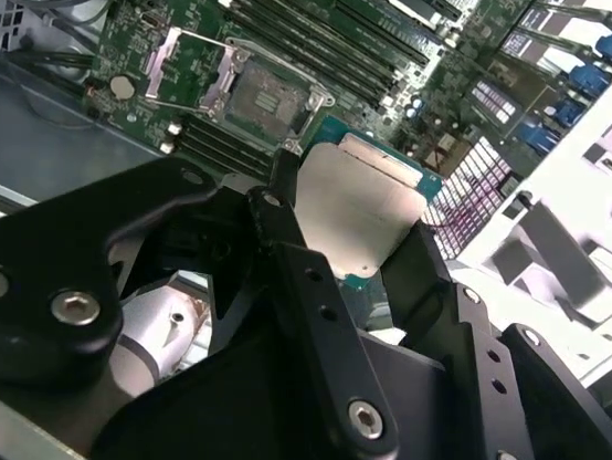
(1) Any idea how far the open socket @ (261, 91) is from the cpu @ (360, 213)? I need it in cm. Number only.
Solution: 26.3
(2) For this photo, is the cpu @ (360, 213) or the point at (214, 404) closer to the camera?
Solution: point at (214, 404)
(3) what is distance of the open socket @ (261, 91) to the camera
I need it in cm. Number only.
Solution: 37.7
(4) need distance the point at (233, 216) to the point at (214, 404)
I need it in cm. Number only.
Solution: 5.5
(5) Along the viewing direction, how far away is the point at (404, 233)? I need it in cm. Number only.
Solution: 15.0
